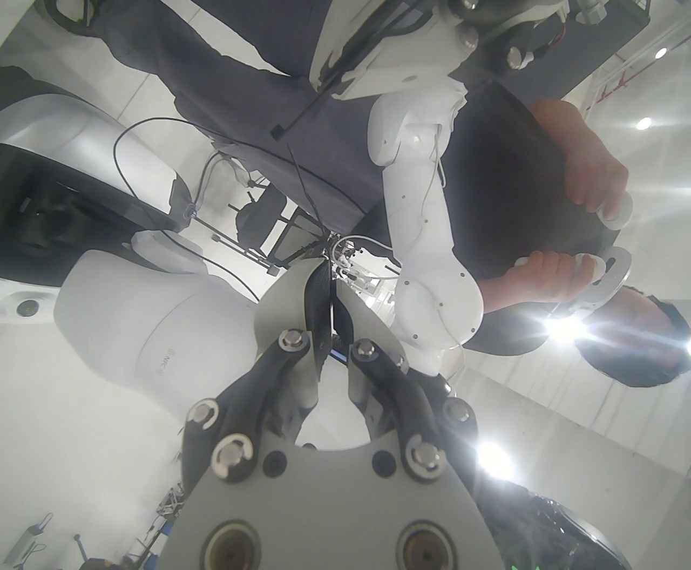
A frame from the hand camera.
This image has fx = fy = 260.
How far from the camera would you say the surface at column 582, row 477 is? In cm, please.
Answer: 352.6 cm
What's the distance from my viewpoint to the surface at column 115, row 172? In cm, please.
Answer: 60.4 cm
camera to the surface at column 85, row 145 distance pls
In cm, please.
Answer: 52.1 cm
depth of the surface at column 198, row 271
In cm, please.
Answer: 46.6 cm
Measure the straight-line distance from the surface at column 117, row 248 to the surface at column 115, row 172. In cm, please.
Answer: 34.1 cm
How much more remote from the camera is the surface at column 117, row 248 than the surface at column 530, row 500? In cm, please.
Answer: 9.5 cm
Report the depth value at the surface at column 204, row 182. In cm, please.
Answer: 143.7 cm
If you stretched a string from the surface at column 204, row 182 straight to the surface at column 530, row 500, how long would it be? In cm, please.
Answer: 173.8 cm
